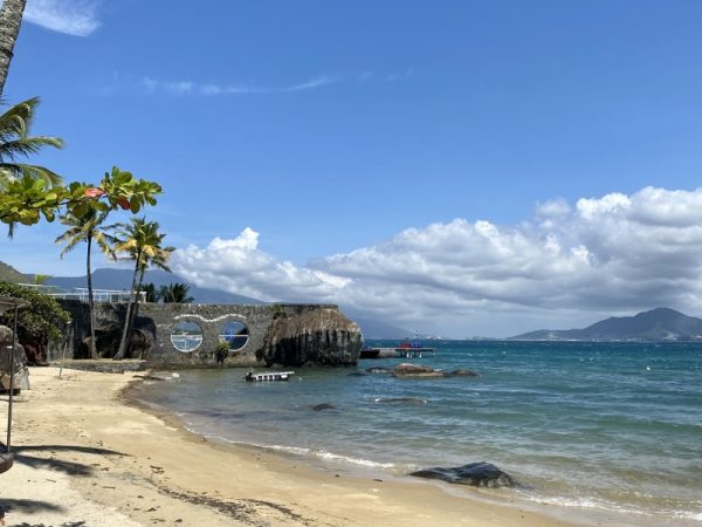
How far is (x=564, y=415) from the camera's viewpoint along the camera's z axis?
82.1ft

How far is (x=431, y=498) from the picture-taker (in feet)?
36.7

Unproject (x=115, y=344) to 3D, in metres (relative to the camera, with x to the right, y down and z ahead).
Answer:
(-16.67, 5.75, 44.31)

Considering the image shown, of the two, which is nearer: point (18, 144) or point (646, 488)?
point (646, 488)

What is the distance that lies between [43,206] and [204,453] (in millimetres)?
10225

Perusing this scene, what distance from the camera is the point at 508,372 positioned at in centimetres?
5416

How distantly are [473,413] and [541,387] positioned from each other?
1735 cm

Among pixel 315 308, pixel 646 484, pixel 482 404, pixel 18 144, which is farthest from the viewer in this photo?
pixel 315 308

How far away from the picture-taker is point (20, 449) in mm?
10789

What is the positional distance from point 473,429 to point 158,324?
30.8 metres

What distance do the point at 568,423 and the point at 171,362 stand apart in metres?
31.5

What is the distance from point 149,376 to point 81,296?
9981 millimetres

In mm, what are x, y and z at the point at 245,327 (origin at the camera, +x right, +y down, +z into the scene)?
(-8642, 5204, 51156)

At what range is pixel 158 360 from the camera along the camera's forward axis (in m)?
45.3

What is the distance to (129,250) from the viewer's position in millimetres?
44812

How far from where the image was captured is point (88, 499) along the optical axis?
324 inches

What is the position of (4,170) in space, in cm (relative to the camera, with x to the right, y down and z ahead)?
(-775, -208, 1401)

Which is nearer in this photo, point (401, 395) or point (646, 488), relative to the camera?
point (646, 488)

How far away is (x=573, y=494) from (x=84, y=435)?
10.6 m

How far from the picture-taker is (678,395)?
3547 cm

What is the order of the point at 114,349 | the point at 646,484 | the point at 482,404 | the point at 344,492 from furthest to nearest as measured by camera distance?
1. the point at 114,349
2. the point at 482,404
3. the point at 646,484
4. the point at 344,492

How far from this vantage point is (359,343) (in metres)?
51.2

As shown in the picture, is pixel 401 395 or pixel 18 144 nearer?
pixel 18 144
